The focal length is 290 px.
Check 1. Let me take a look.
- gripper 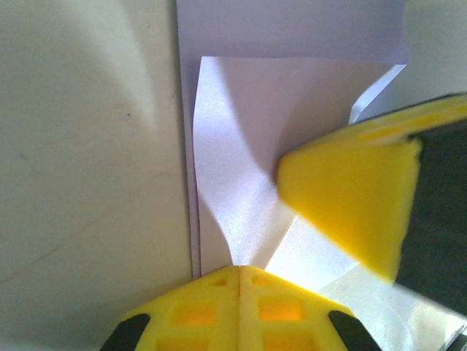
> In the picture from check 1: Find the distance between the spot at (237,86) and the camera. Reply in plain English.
The estimated depth of the spot at (237,86) from the camera is 3 inches.
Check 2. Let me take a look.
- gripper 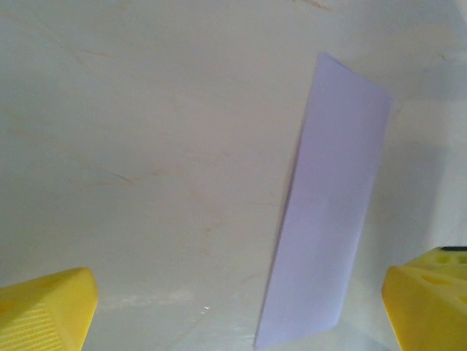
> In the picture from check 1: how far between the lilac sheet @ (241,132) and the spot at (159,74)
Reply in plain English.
The vector from the lilac sheet @ (241,132) to the spot at (159,74) has a length of 1 inch.
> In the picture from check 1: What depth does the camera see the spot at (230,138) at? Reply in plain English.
From the lens, the spot at (230,138) is about 3 inches away.
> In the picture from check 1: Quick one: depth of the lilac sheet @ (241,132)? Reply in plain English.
The lilac sheet @ (241,132) appears at a camera distance of 3 inches.
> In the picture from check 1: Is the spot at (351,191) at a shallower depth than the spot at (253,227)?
Yes.
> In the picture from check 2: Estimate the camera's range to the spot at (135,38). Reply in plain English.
Measured from the camera, the spot at (135,38) is 4 inches away.
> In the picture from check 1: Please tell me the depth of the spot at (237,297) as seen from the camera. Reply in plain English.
The spot at (237,297) appears at a camera distance of 3 inches.
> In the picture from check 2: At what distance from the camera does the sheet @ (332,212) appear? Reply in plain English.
The camera sees the sheet @ (332,212) at a depth of 8 inches.
